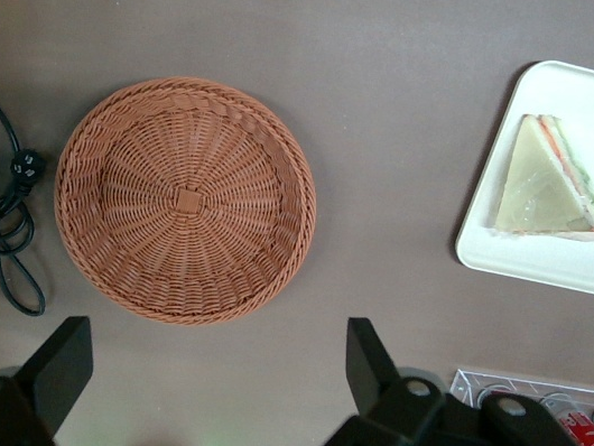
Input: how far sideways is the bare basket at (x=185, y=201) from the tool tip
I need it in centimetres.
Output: Left by 7.0 cm
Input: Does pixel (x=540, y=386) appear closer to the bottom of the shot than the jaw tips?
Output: Yes
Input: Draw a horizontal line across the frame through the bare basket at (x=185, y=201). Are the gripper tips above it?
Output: No
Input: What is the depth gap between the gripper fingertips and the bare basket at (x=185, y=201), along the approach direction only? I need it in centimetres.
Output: 36.4 cm
